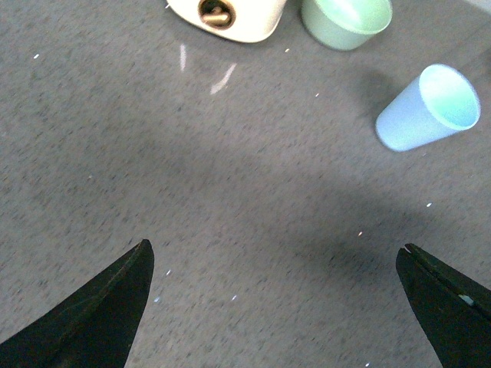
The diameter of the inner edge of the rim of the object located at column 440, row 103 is 7.3 cm.
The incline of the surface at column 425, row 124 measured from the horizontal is 85°.
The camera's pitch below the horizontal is 64°.
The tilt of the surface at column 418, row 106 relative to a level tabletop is 82°.
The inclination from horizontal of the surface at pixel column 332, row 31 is 76°.
